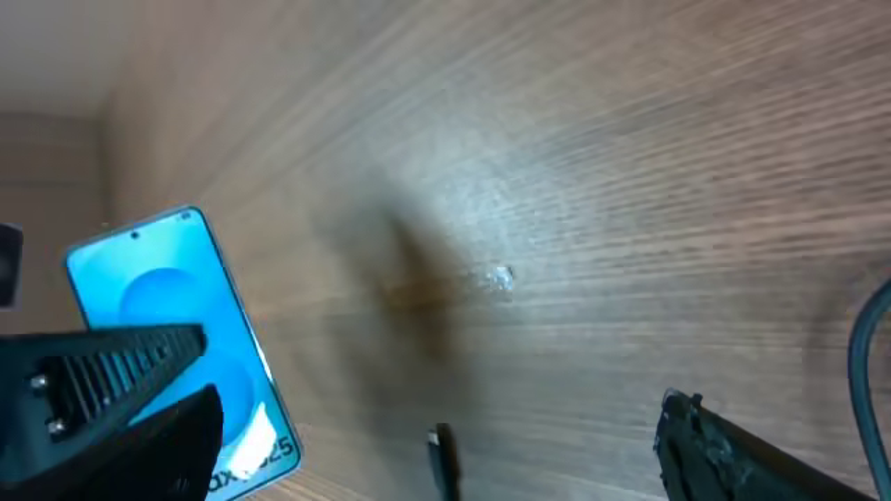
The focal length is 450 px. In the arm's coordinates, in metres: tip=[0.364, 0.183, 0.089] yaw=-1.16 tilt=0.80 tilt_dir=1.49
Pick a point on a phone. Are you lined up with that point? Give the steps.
Phone: at (149, 277)
Going straight down, the gripper lands at: (622, 326)
Error right in the image ≈ -0.187 m
Error up in the image ≈ 0.011 m
Image right, in the arm's axes = (cos(yaw), sin(yaw)) = (cos(-1.16), sin(-1.16)) = (0.399, -0.917)
Image up, in the arm's axes = (-sin(yaw), cos(yaw)) = (0.917, 0.399)
Move = error right · image right + error up · image up = -0.187 · (0.399, -0.917) + 0.011 · (0.917, 0.399) = (-0.065, 0.176) m
Goal = tip + move = (0.364, 0.183) + (-0.065, 0.176) = (0.299, 0.359) m
Distance to move = √((-0.065)² + 0.176²) = 0.188 m
Lined up (within 0.02 m)? 0.188 ≥ 0.02, so no
